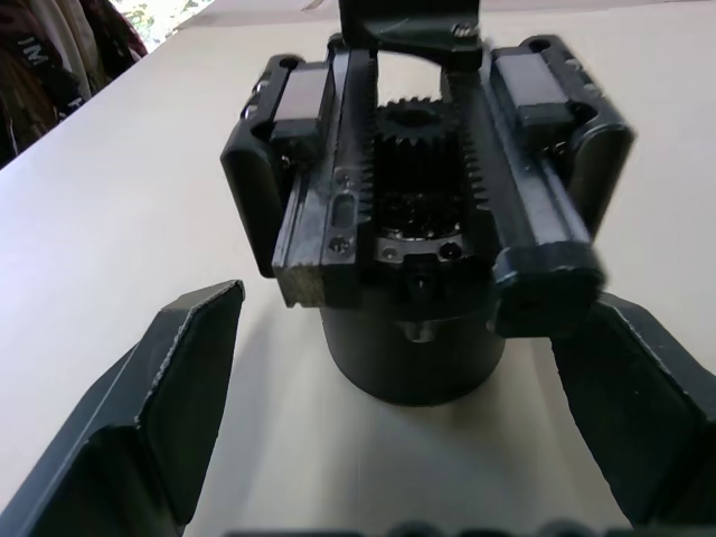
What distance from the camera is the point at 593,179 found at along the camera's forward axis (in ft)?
0.220

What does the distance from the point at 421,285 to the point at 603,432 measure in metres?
0.044

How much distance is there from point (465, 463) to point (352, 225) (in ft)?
0.200

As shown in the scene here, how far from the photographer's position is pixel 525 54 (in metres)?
0.078

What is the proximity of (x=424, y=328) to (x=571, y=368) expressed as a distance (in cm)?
3.3

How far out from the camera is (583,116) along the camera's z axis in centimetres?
6.7

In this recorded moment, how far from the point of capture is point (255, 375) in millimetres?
112

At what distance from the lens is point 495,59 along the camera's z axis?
78 mm

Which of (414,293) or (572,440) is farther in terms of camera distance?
(572,440)

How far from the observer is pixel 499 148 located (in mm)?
68

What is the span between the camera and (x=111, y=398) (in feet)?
0.199

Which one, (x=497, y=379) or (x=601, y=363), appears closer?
(x=601, y=363)

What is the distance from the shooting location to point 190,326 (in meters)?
0.073

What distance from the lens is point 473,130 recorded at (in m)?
0.072

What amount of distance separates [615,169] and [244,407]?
0.298 ft

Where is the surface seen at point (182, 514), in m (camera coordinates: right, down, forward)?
(-0.027, 0.039, 0.068)

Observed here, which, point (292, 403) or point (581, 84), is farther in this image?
point (292, 403)

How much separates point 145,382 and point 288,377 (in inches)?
2.02

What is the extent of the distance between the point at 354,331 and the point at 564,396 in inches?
2.03

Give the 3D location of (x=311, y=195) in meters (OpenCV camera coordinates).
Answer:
(-0.007, -0.010, 0.066)

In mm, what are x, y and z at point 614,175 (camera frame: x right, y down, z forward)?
(39, -13, 67)
